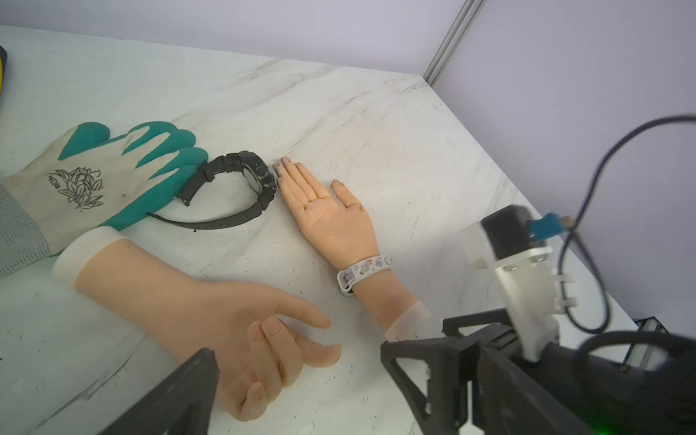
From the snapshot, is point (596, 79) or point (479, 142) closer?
point (596, 79)

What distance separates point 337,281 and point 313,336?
2.48 inches

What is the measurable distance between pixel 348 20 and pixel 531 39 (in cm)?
40.9

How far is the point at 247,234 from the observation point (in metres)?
0.299

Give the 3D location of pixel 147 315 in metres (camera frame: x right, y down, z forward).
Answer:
(-0.153, 0.070, 0.203)

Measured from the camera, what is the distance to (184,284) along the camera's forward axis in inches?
8.65

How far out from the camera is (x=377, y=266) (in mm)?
284

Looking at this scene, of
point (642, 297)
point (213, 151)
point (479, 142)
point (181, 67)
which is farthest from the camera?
point (479, 142)

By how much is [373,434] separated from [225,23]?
0.598 metres

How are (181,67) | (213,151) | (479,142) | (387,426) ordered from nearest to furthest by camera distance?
(387,426) < (213,151) < (181,67) < (479,142)

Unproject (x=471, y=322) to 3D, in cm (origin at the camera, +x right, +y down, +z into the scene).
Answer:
(12.2, 9.7, 26.2)

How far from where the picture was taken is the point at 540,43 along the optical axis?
570 millimetres

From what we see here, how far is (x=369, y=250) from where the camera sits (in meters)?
0.303

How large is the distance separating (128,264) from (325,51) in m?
0.550

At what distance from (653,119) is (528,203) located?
0.745 feet

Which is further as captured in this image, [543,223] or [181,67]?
[181,67]

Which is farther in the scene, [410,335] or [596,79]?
[596,79]

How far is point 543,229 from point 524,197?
1.611ft

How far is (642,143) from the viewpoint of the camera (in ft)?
1.557

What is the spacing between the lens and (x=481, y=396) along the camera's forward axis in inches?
3.78

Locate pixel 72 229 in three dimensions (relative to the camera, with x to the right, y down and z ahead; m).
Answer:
(-0.237, 0.009, 0.229)

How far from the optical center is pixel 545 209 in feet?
2.027

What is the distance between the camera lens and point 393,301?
0.877 ft
